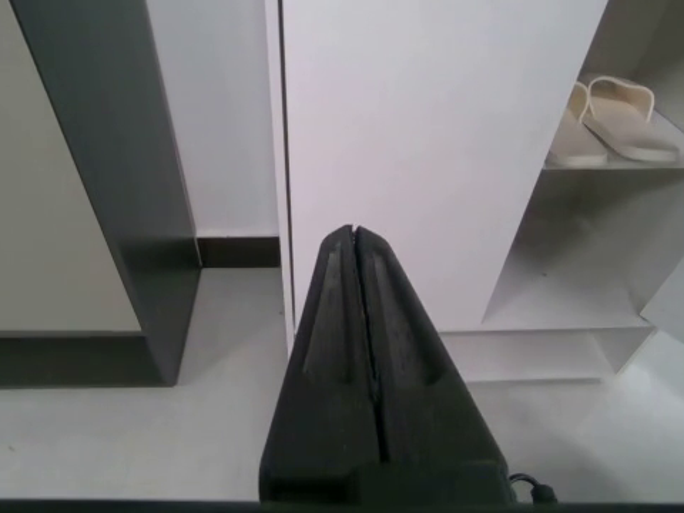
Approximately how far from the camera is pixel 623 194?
0.706m

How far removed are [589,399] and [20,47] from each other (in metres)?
0.816

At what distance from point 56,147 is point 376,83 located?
0.932 ft

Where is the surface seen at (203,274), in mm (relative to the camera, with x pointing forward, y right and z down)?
(866, -262, 34)

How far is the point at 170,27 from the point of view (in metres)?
0.606

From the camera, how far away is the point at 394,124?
1.359 ft

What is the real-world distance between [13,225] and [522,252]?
66.7cm

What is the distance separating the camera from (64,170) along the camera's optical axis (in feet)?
1.375

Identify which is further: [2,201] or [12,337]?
[12,337]

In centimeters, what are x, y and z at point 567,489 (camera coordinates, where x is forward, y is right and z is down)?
(63.3, 29.7, 30.8)

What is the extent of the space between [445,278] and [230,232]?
439 mm

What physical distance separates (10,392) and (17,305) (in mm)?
226

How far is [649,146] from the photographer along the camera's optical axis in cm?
54.1

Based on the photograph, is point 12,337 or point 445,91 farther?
point 12,337

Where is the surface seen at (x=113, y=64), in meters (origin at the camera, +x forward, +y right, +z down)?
(0.485, -0.243, -0.203)

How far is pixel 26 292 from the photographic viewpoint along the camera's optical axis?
532 millimetres

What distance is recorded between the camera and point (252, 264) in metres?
0.890

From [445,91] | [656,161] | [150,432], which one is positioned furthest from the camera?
[150,432]

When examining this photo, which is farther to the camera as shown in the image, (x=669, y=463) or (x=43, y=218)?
(x=669, y=463)

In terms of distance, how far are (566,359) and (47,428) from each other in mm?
770

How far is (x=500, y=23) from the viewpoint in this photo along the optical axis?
0.363 metres

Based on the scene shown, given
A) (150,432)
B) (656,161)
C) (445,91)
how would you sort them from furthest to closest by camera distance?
(150,432) → (656,161) → (445,91)

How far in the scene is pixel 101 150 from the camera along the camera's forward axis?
18.18 inches
